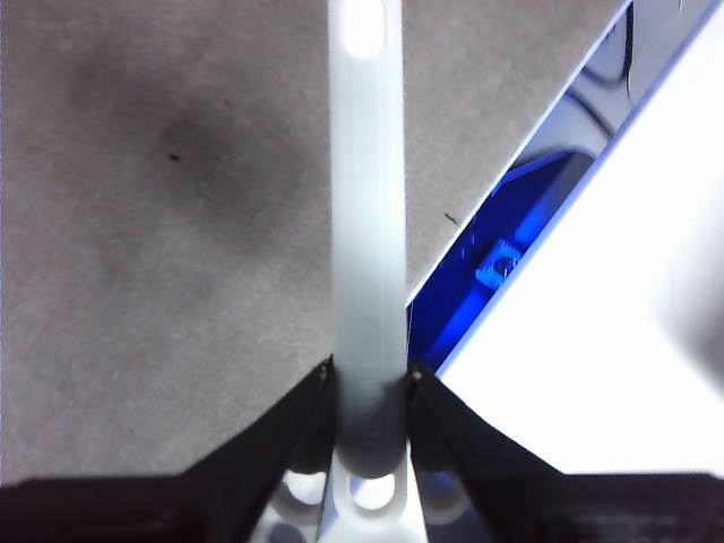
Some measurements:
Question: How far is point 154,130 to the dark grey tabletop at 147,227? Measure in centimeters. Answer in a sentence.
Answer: The actual distance between point 154,130 and the dark grey tabletop at 147,227 is close to 5 centimeters.

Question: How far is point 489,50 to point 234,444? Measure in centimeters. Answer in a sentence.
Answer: The actual distance between point 489,50 and point 234,444 is close to 26 centimeters.

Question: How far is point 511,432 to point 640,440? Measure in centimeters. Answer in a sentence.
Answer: The actual distance between point 511,432 and point 640,440 is close to 7 centimeters.

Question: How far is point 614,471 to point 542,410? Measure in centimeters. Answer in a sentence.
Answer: The actual distance between point 614,471 and point 542,410 is close to 6 centimeters.

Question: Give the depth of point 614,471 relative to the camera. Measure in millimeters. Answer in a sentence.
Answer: Point 614,471 appears at a camera distance of 292 millimeters.

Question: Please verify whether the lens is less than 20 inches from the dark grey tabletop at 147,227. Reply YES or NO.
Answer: YES.

